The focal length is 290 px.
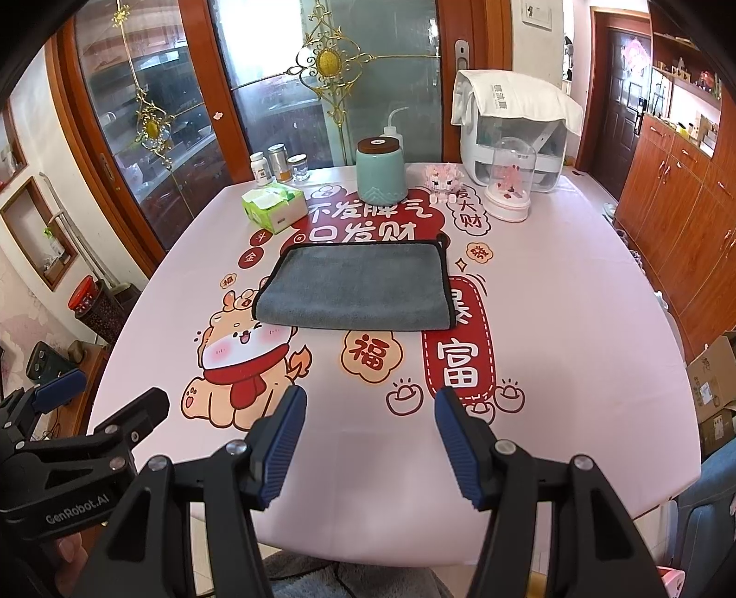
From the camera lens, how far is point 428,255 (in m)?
0.465

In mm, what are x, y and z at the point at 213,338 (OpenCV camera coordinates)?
(-257, 62, 419)

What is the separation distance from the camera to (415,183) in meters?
0.666

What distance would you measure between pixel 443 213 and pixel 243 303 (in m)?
0.432

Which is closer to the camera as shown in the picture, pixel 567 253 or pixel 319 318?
pixel 319 318

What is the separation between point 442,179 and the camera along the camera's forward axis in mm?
554

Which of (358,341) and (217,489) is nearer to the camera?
(217,489)

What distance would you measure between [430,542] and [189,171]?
1.305 meters

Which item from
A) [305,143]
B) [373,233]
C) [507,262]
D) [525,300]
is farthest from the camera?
[305,143]

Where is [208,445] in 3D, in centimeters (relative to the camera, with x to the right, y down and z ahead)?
(-21.6, 19.4, 30.0)

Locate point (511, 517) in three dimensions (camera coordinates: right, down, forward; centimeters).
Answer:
(3.5, 5.3, 4.7)

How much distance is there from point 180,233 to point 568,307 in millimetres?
1468

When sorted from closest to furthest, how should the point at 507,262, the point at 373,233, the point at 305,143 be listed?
the point at 507,262
the point at 373,233
the point at 305,143

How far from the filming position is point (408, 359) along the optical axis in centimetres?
35.9

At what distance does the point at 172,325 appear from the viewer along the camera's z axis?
0.450 m

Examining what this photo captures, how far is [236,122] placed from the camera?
0.679 meters

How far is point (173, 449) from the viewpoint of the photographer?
295mm

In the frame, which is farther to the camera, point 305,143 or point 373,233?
point 305,143

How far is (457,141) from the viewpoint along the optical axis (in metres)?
0.704

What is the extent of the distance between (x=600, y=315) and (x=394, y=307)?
0.357 metres

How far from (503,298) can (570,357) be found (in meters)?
0.140

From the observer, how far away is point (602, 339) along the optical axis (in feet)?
1.089

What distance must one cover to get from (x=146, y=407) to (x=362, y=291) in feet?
1.151
